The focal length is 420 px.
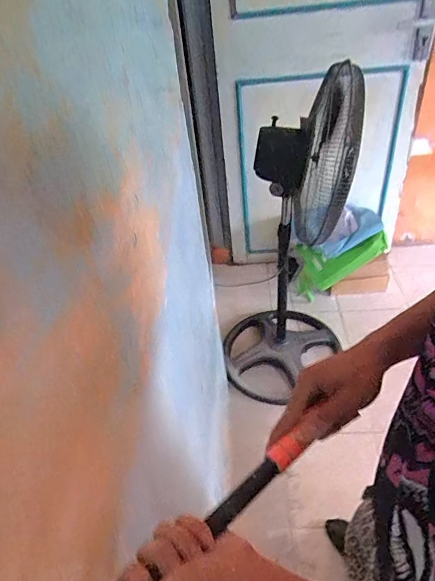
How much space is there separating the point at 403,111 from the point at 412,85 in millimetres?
99

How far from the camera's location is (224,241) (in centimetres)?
216.6

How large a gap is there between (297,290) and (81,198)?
5.562ft

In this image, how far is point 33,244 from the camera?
0.26m

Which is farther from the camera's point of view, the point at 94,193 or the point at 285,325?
the point at 285,325

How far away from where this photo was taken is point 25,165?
0.834 ft

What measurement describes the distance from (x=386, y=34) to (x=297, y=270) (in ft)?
2.95

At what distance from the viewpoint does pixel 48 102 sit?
28.6cm

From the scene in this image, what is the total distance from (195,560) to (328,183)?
1137 mm

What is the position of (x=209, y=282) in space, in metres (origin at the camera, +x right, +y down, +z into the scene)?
(-0.021, -0.023, 1.152)

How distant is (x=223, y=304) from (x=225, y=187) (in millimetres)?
532

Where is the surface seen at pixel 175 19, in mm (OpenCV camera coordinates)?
(-78, -502, 783)

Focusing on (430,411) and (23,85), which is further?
(430,411)

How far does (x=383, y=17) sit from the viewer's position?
1.48m

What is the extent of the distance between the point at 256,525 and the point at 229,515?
3.271 feet

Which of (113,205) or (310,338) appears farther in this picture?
(310,338)

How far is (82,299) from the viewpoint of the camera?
32.9 cm

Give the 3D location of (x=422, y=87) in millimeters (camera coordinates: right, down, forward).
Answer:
(795, -784, 1638)

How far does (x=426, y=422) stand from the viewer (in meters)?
0.36

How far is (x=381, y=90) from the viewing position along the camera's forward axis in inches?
64.13

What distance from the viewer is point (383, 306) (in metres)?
1.99

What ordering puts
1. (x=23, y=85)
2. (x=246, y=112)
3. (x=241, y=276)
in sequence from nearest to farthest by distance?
(x=23, y=85) < (x=246, y=112) < (x=241, y=276)

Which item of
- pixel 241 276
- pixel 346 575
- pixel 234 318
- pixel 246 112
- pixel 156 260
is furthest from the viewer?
pixel 241 276
